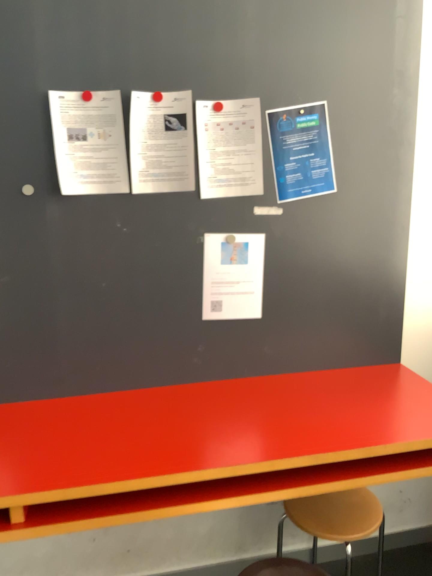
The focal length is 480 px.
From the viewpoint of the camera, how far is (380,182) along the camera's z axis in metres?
1.69

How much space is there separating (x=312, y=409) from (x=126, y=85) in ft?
3.74

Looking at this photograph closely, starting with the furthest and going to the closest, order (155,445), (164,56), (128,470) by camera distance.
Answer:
(164,56) → (155,445) → (128,470)

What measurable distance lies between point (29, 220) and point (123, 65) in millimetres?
545

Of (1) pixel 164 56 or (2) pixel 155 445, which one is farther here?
(1) pixel 164 56

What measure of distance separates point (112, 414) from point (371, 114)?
1294mm

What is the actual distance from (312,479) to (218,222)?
828mm

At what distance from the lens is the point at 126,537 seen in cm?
185

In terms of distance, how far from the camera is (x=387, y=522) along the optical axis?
209 cm

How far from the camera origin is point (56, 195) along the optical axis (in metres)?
1.48

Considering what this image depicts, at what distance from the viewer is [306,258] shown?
170 cm

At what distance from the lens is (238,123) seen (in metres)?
1.53

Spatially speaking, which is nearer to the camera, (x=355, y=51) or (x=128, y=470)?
(x=128, y=470)

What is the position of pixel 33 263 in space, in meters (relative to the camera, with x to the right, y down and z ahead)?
(-0.56, -0.06, 1.51)

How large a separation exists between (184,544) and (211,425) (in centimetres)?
75

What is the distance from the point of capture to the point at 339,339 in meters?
1.79

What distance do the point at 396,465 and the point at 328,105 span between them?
114 cm

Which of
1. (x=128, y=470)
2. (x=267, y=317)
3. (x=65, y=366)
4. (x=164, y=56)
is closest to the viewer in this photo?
(x=128, y=470)

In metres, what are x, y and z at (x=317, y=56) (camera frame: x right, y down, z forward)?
(0.33, -0.73, 1.57)

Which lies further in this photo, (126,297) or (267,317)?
(267,317)

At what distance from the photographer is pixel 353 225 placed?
1.71 m

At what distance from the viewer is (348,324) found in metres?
1.78

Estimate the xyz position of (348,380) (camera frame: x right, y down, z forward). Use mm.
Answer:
(466, 343, 1690)
